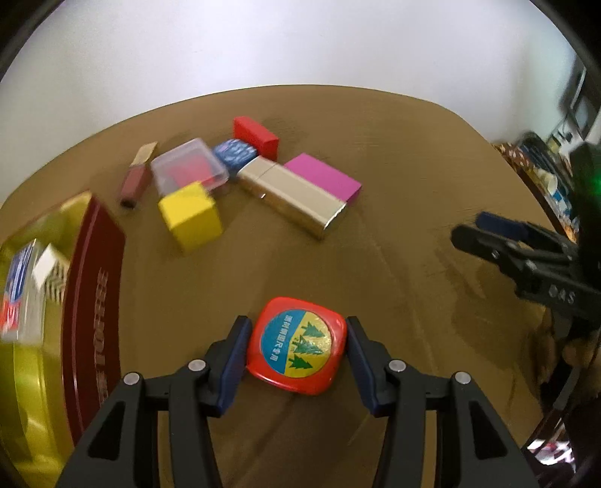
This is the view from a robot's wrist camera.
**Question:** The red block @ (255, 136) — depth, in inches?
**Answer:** 6.4 inches

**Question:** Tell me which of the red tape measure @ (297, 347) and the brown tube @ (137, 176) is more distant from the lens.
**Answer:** The brown tube

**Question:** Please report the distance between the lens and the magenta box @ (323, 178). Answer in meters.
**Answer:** 0.161 meters

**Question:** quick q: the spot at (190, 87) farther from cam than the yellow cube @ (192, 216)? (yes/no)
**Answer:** Yes

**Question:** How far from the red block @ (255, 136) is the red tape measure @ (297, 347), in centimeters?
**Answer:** 15.2 centimeters

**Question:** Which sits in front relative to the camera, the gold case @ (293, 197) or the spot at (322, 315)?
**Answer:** The spot at (322, 315)

